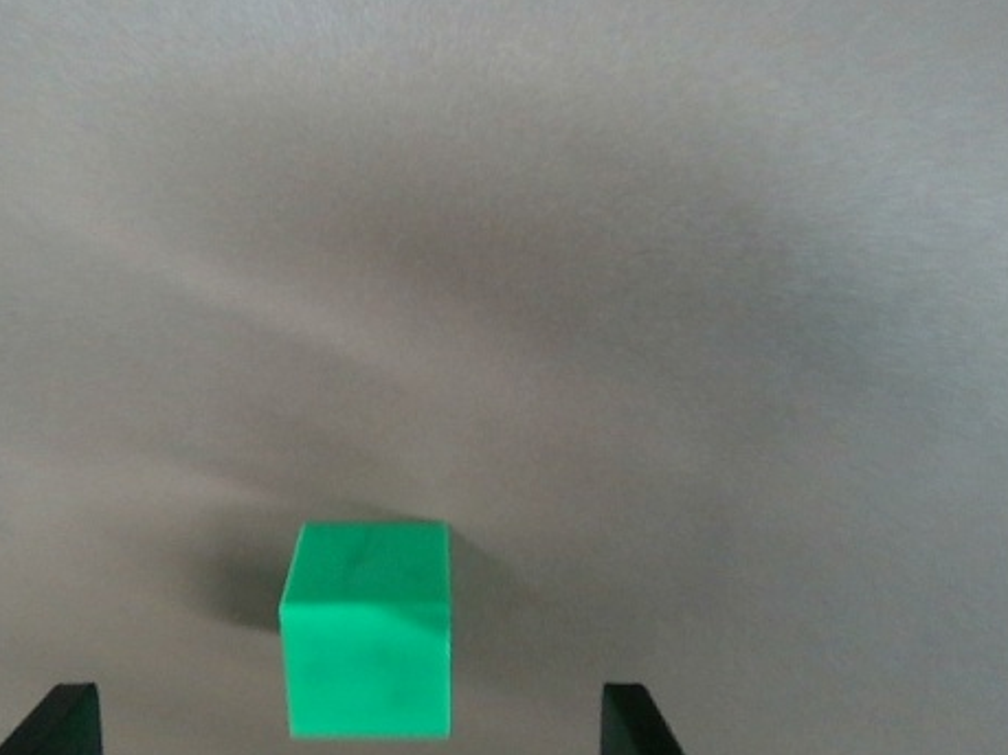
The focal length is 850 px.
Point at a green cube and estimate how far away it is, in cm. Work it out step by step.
Position in the image: (372, 624)
Edge pixels: (365, 523), (365, 738)
Apparent span = 738 - 523 = 215 px
True span ~ 4.4 cm
Depth = focal length * true span / apparent span = 850 * 4.4 / 215 = 17.4 cm
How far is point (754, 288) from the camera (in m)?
0.16
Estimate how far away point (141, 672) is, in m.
0.20
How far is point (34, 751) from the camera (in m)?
0.12
